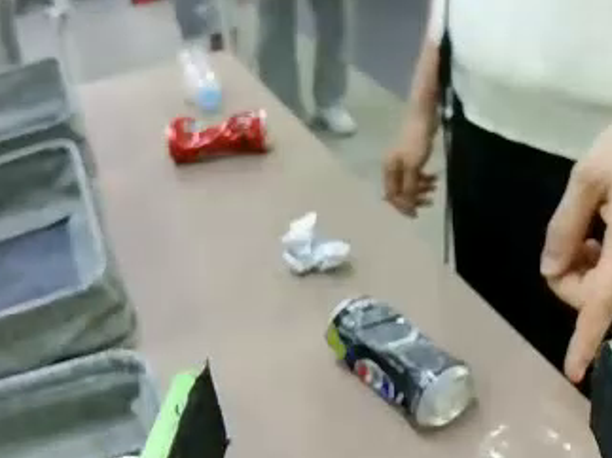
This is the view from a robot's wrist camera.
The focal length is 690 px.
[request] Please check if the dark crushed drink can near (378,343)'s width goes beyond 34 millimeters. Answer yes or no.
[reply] Yes.
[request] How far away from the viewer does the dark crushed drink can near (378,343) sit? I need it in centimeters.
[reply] Its depth is about 48.6 centimeters.
